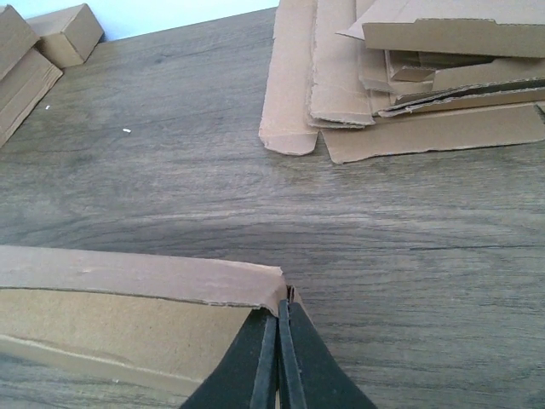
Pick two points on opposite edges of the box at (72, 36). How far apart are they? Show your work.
True size ≈ 11.1 cm
Opposite edges: (37, 46), (102, 28)
Apparent size = √((102 − 37)² + (46 − 28)²) = 67 px
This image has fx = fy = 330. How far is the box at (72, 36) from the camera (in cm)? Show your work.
Distance from the camera = focal length × true size ÷ apparent size = 330 × 11.1 ÷ 67 = 54.7 cm
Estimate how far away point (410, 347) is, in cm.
20.1
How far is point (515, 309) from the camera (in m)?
0.20
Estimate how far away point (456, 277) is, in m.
0.22
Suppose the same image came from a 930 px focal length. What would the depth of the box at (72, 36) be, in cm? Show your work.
Distance from the camera = focal length × true size ÷ apparent size = 930 × 11.1 ÷ 67 = 154.1 cm
